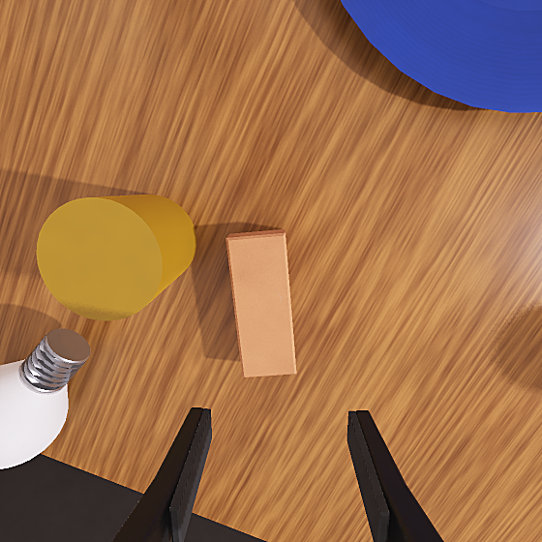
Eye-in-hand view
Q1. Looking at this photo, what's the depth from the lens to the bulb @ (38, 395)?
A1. Roughly 0.186 m from the viewpoint.

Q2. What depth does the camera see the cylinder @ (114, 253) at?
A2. Around 0.143 m.

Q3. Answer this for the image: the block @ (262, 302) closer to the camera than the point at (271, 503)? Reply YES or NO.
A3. YES

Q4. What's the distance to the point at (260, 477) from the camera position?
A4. That's 0.245 m.

